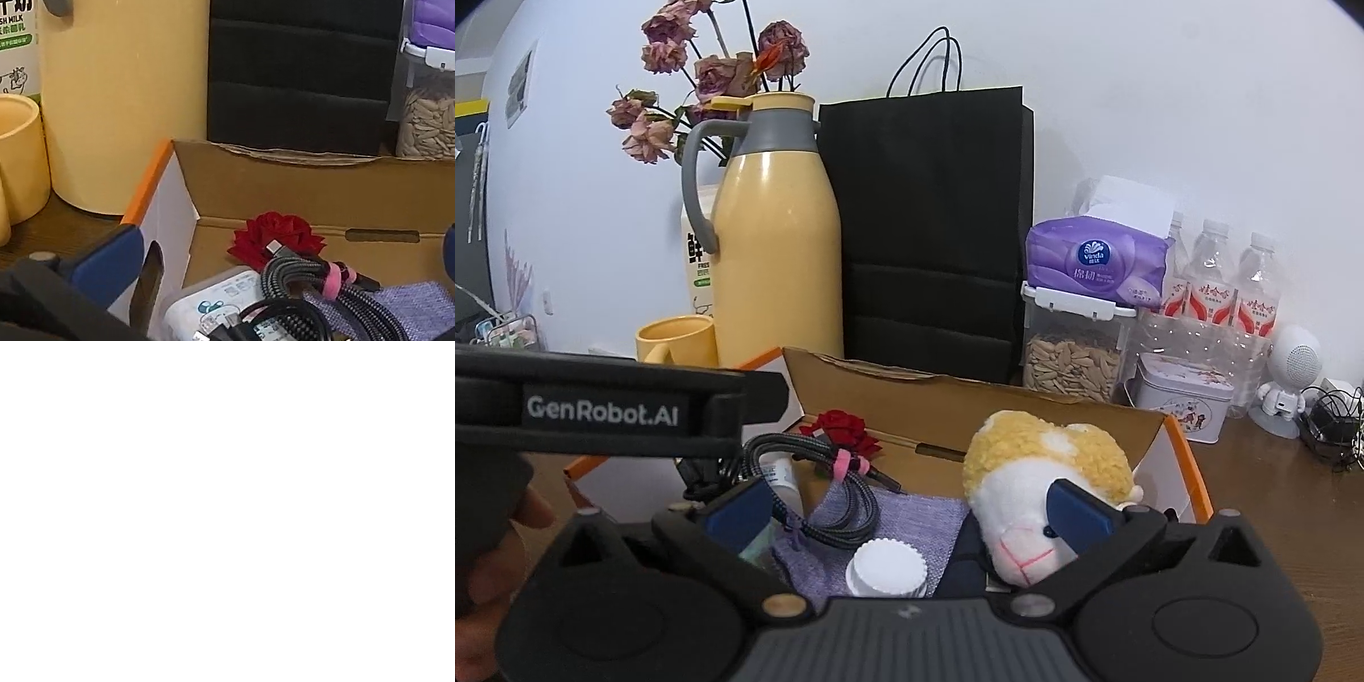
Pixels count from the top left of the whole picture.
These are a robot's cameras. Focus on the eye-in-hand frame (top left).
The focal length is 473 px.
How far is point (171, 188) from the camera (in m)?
0.29
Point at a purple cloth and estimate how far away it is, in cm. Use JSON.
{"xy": [415, 305], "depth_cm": 27.1}
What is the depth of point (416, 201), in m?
0.34
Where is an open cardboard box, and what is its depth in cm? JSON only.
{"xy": [362, 179], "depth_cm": 32.9}
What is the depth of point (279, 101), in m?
0.46
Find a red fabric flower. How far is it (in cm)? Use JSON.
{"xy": [276, 232], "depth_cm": 28.7}
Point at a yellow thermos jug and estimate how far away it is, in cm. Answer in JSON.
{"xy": [125, 18], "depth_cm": 29.0}
